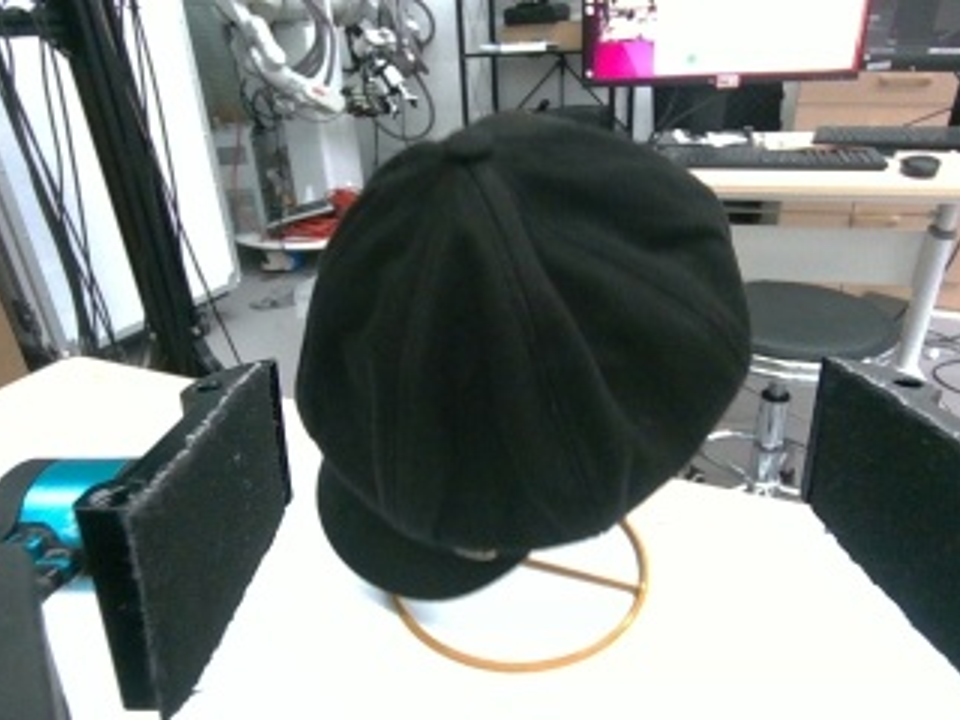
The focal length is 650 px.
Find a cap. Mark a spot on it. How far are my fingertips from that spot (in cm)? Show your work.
Where the fingertips would meet: at (528, 397), depth ≈ 11.2 cm
Cap: at (526, 346), depth ≈ 23.3 cm
Ahead = object depth − fingertip depth = 23.3 − 11.2 = 12.1 cm
Right of the fingertips ≈ 0.9 cm
Down from the fingertips ≈ -1.1 cm
Distance = √(ahead² + right² + down²) = √(12.1² + 0.9² + (-1.1)²) = 12.2 cm
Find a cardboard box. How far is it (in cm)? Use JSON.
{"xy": [559, 34], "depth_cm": 287.3}
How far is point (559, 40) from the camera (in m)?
2.878
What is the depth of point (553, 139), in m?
0.270
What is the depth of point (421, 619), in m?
0.366
